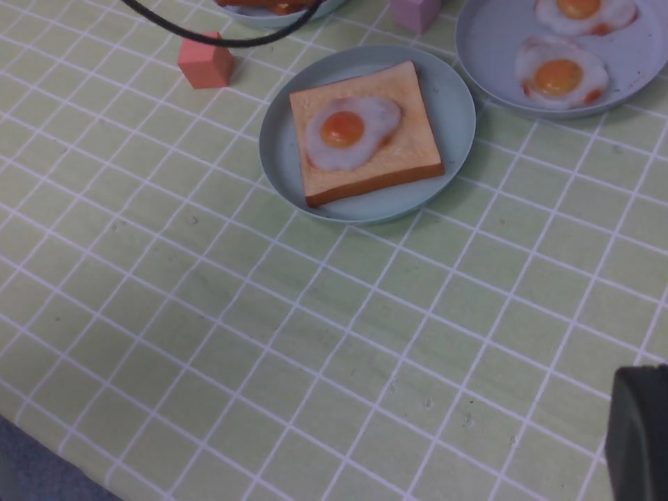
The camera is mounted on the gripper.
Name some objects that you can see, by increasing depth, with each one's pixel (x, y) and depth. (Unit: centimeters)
- slice of bread: [412, 154], 51.3 cm
- fried egg: [345, 134], 52.4 cm
- fried egg: [554, 72], 54.0 cm
- gray plate: [449, 102], 54.9 cm
- red block: [204, 66], 58.1 cm

